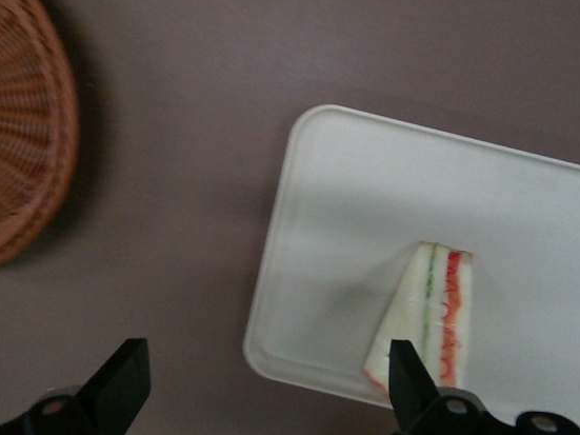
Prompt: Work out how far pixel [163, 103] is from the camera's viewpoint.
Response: Maybe 359 mm.

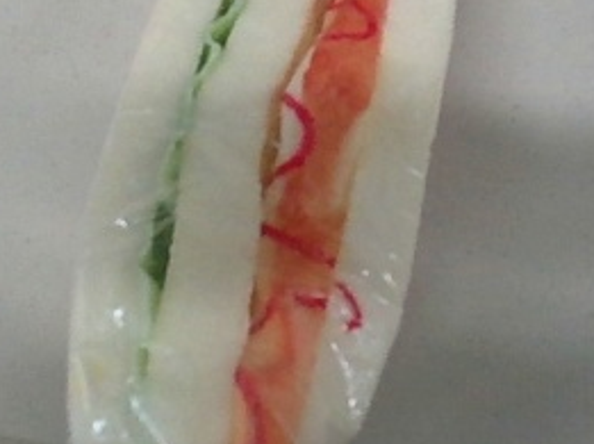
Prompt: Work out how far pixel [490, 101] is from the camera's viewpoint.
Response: Maybe 206 mm.

